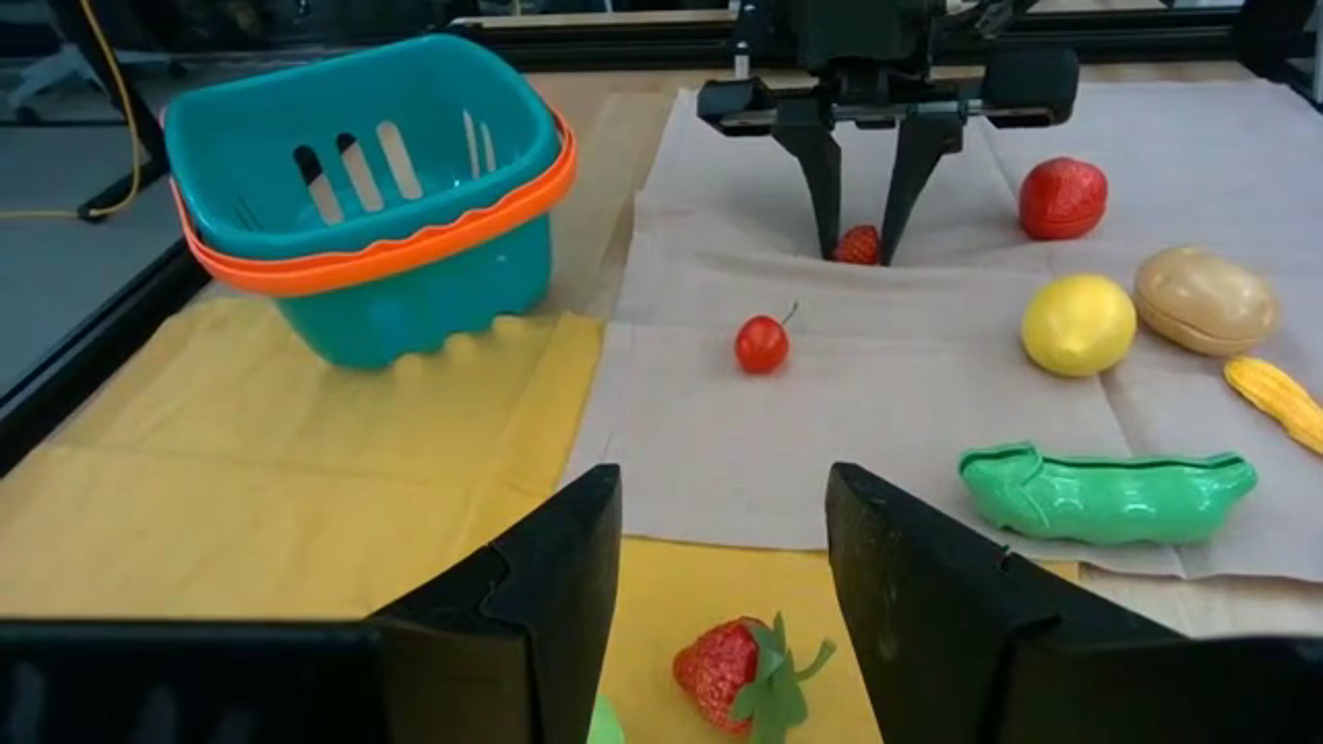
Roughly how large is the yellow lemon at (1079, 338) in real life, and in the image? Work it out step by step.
True size ≈ 4.3 cm
Edge pixels: (1079, 275), (1079, 375)
Size in pixels = 375 - 275 = 100 px
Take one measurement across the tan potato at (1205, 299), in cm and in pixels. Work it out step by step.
True size ≈ 4.1 cm
Edge pixels: (1183, 345), (1225, 260)
Size in pixels = sqrt((1225 - 1183)^2 + (345 - 260)^2) = 95 px
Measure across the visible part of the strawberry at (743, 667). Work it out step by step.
True size ≈ 3.7 cm
Edge pixels: (694, 642), (804, 699)
Size in pixels = sqrt((804 - 694)^2 + (699 - 642)^2) = 124 px
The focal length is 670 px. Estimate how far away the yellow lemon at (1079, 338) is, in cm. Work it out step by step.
Depth = focal length * true size / size in pixels = 670 * 4.3 / 100 = 28.8 cm
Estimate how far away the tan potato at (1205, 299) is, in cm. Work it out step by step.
Depth = focal length * true size / size in pixels = 670 * 4.1 / 95 = 28.9 cm
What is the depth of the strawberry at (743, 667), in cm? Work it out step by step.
Depth = focal length * true size / size in pixels = 670 * 3.7 / 124 = 20.0 cm
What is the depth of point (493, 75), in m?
0.349
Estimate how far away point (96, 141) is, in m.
2.559
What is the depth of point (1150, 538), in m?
0.226
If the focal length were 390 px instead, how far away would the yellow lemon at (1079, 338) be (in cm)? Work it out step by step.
Depth = focal length * true size / size in pixels = 390 * 4.3 / 100 = 16.8 cm
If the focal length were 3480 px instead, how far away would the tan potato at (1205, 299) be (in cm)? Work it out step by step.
Depth = focal length * true size / size in pixels = 3480 * 4.1 / 95 = 150.2 cm
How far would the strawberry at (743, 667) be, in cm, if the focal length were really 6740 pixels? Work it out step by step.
Depth = focal length * true size / size in pixels = 6740 * 3.7 / 124 = 201.1 cm
